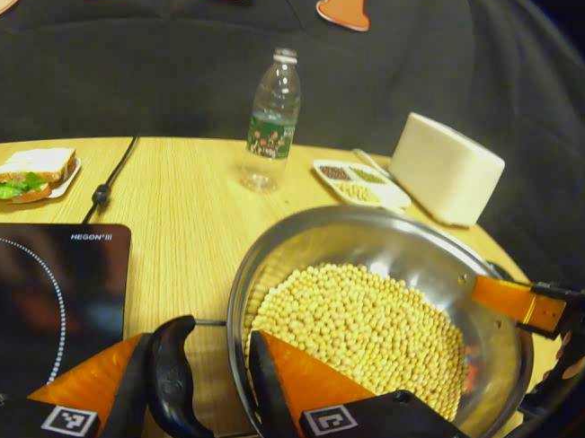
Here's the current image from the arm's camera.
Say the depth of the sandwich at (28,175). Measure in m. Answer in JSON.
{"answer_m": 0.234}
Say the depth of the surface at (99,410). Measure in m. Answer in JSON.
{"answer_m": 0.059}
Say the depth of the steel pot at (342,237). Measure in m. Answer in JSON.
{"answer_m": 0.274}
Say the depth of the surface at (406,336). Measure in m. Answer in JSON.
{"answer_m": 0.227}
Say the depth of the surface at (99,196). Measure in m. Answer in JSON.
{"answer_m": 0.270}
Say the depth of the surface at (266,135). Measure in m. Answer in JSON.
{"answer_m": 0.362}
